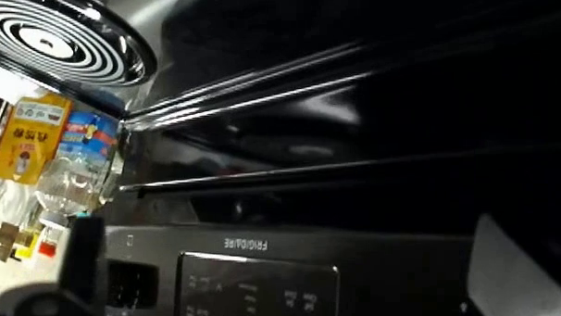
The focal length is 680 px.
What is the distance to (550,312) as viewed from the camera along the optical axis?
138mm

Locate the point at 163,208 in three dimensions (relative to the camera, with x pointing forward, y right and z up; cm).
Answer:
(74.1, -13.0, -5.5)

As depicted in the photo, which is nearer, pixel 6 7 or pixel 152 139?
pixel 6 7

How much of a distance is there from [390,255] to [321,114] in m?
0.202

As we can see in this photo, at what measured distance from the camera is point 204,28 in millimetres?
585

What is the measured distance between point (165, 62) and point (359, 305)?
0.335 metres

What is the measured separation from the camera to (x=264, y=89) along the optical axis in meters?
0.647

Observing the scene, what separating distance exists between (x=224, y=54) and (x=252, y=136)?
114mm

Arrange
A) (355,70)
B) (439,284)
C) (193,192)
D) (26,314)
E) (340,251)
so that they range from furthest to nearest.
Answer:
(193,192) > (355,70) > (340,251) > (439,284) > (26,314)

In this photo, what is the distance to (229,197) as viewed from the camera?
2.126ft

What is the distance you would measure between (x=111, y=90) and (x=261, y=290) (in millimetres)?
346

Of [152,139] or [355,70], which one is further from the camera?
[152,139]

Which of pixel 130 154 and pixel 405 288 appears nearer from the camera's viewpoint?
pixel 405 288

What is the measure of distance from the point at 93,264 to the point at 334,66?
46.9 cm

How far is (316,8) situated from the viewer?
512 mm

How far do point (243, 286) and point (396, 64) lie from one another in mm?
217

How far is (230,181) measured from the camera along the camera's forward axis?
0.669 metres

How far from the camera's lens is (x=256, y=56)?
61.5cm

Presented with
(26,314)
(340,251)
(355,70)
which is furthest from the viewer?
(355,70)

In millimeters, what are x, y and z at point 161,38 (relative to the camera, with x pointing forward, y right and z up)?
(626, -111, 111)

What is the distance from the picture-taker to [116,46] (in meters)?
0.648

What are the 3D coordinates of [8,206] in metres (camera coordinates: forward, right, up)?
(0.973, -0.409, -0.072)

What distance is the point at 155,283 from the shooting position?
2.314 ft
